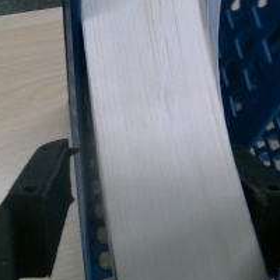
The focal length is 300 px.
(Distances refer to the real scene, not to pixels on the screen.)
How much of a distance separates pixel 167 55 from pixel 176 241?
0.165 feet

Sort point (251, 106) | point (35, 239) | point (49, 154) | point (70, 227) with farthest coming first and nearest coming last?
1. point (70, 227)
2. point (251, 106)
3. point (49, 154)
4. point (35, 239)

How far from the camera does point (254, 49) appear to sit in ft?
0.483

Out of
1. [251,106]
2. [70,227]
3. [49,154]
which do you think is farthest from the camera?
[70,227]

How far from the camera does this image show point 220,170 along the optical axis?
0.081 meters

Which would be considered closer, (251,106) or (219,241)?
(219,241)

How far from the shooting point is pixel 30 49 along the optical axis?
342 millimetres

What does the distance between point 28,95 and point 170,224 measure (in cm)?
28.8

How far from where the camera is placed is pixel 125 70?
85mm

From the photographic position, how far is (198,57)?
0.088m

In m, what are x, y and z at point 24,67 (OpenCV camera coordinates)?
(-0.131, -0.082, 0.333)

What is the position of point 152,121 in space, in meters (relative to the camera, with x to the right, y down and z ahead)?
(0.003, -0.005, 0.083)

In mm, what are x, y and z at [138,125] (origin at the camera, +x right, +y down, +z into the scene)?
(-1, -4, 82)

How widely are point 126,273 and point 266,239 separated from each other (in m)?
0.037

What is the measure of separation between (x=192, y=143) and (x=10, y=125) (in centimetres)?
27.4

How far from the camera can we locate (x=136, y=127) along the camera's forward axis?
0.082 metres

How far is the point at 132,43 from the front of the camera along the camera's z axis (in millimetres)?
87

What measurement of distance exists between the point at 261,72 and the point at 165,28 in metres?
0.075

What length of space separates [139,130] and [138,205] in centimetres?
1.9

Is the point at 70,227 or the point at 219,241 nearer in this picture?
the point at 219,241

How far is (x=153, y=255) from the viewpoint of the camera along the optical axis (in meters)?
0.074

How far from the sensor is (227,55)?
0.551ft

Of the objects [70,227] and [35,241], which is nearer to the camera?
[35,241]
